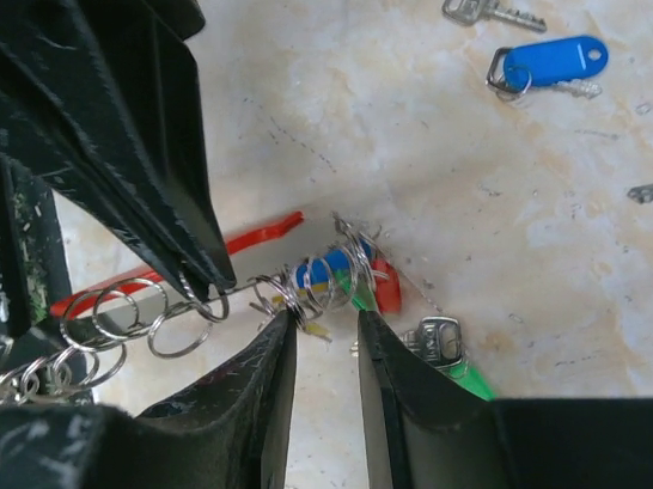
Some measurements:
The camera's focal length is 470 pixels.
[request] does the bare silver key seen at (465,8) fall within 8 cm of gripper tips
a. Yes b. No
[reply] b
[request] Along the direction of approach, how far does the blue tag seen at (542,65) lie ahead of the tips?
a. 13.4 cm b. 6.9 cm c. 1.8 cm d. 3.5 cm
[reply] a
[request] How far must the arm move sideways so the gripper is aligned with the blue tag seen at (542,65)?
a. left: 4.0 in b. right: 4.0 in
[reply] b
